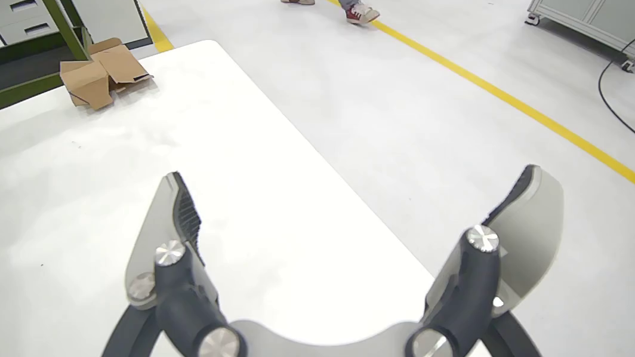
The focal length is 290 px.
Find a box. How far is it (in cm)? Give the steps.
Pixel: (113, 68)
Endpoints: (69, 92), (133, 55)
Span in the image = sqrt((133 - 69)**2 + (92 - 55)**2) = 74 px
True span ~ 14.4 cm
Depth = focal length * true span / span in the image = 290 * 14.4 / 74 = 56.4 cm
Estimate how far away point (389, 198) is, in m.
1.19
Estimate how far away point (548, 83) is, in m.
1.94
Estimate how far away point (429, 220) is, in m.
1.14
